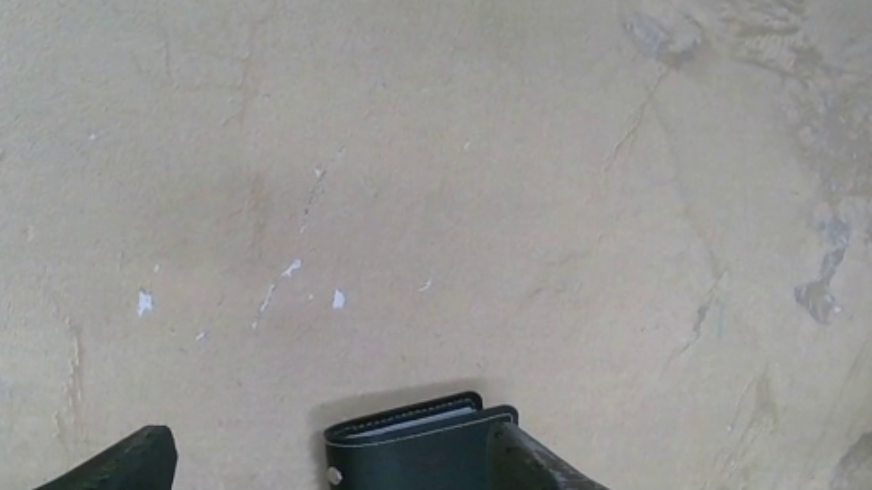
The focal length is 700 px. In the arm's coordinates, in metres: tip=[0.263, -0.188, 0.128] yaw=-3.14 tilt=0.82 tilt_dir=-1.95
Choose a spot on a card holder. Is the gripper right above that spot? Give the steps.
Card holder: pixel (406, 469)
Going straight down, the gripper lands at: (223, 366)
Error right in the picture ≈ 0.066 m
Error up in the picture ≈ -0.040 m
Picture right, in the arm's axes = (cos(yaw), sin(yaw)) = (cos(-3.14), sin(-3.14)) = (-1.000, -0.002)
Picture up, in the arm's axes = (-sin(yaw), cos(yaw)) = (0.002, -1.000)
Move = error right × picture right + error up × picture up = 0.066 × (-1.000, -0.002) + (-0.040) × (0.002, -1.000) = (-0.066, 0.040) m
New position = tip + move = (0.263, -0.188) + (-0.066, 0.040) = (0.197, -0.148) m
Distance to move = √((-0.066)² + 0.040²) = 0.077 m
Lined up (within 0.02 m)? 0.077 ≥ 0.02, so no
